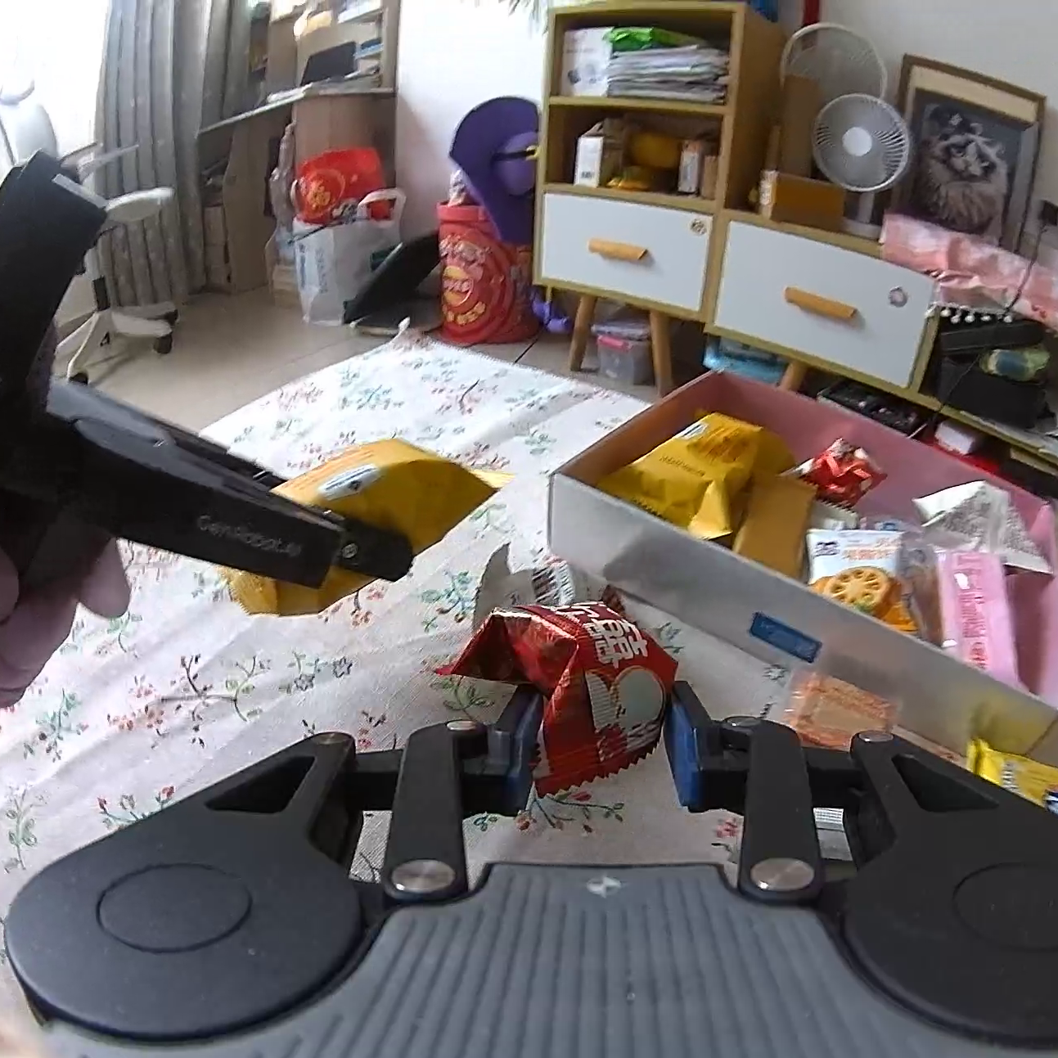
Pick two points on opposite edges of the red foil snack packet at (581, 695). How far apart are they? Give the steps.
Physical span ≈ 4.4 cm
Endpoints: (514, 610), (635, 763)
Apparent span = √((635 - 514)² + (763 - 610)²) = 195 px
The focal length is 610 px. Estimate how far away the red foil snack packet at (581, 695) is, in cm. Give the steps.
Depth = focal length · physical span / apparent span = 610 · 4.4 / 195 = 13.8 cm
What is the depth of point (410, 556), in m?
0.204
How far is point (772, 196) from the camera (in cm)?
84.2
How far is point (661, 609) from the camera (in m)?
0.279
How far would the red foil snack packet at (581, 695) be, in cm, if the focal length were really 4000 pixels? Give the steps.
Depth = focal length · physical span / apparent span = 4000 · 4.4 / 195 = 90.3 cm
